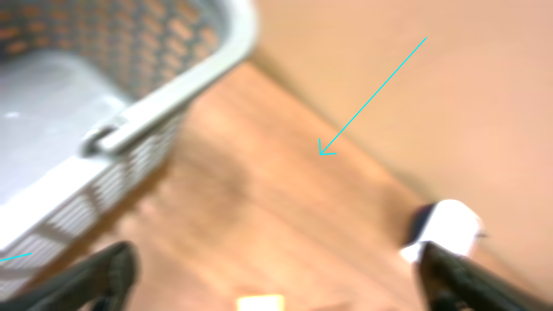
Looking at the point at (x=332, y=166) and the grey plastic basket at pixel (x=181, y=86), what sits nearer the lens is the grey plastic basket at pixel (x=181, y=86).
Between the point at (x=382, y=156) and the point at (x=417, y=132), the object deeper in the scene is the point at (x=382, y=156).
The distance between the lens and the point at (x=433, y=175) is 581 mm.
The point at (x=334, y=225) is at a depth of 511 mm.
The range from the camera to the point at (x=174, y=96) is 170 mm.
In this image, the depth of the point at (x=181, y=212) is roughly 411 mm.
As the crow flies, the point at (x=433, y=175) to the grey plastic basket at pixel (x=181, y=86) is 566 mm.
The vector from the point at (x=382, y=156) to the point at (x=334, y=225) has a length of 201 mm.
